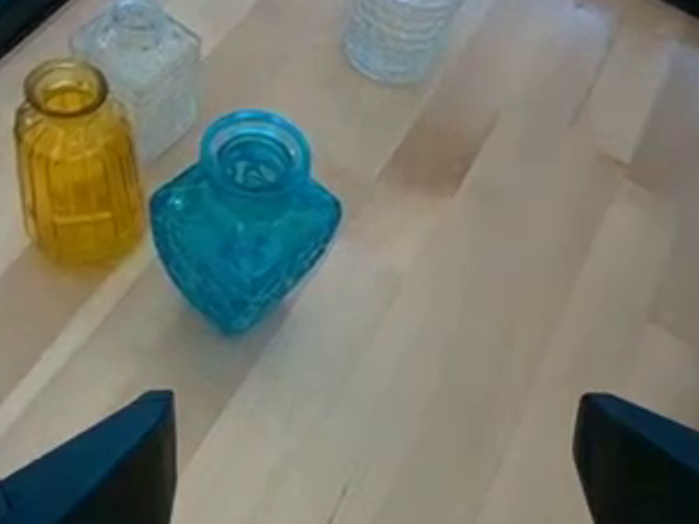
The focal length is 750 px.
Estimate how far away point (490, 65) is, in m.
0.546
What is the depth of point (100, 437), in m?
0.088
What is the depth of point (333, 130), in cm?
49.3
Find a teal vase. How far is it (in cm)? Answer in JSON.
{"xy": [243, 215], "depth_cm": 32.5}
